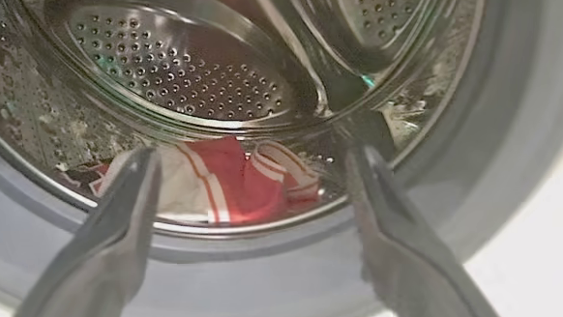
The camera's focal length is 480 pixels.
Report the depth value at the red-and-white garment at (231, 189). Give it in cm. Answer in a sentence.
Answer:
Seen from the camera, the red-and-white garment at (231, 189) lies at a depth of 39.5 cm.
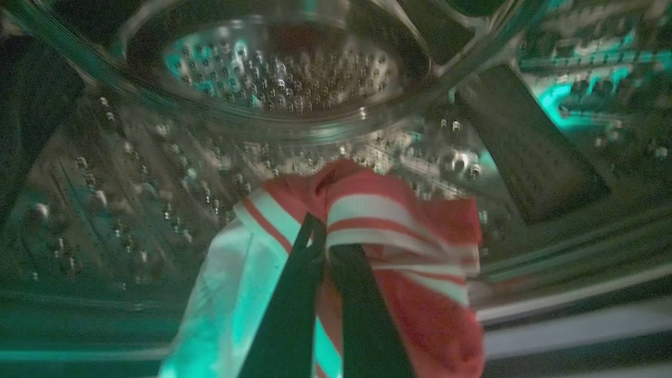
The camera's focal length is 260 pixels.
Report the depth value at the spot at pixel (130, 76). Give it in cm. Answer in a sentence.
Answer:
Seen from the camera, the spot at pixel (130, 76) lies at a depth of 29.4 cm.
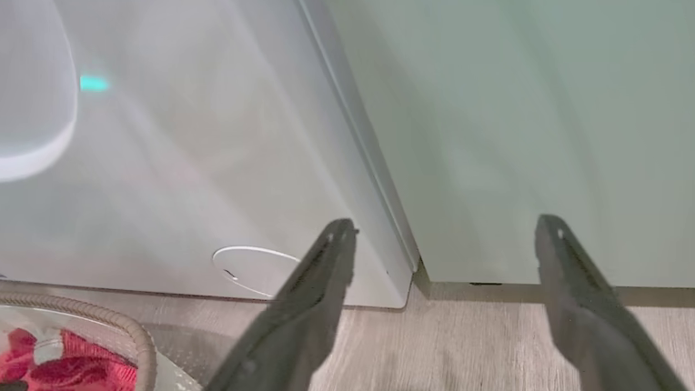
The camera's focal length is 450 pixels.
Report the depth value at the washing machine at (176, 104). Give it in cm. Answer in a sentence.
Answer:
Seen from the camera, the washing machine at (176, 104) lies at a depth of 26.4 cm.
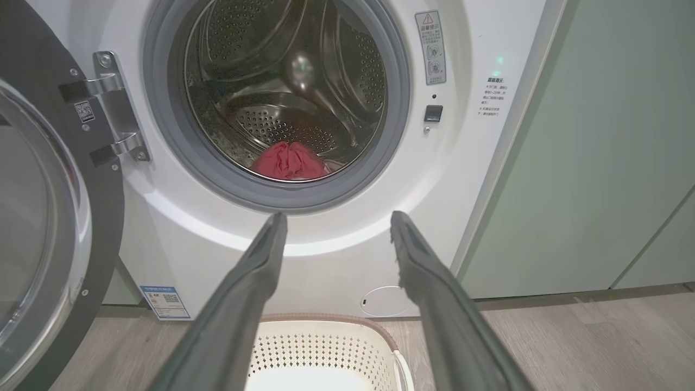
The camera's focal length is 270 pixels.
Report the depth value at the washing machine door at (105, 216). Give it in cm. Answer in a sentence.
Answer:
Seen from the camera, the washing machine door at (105, 216) lies at a depth of 31.2 cm.
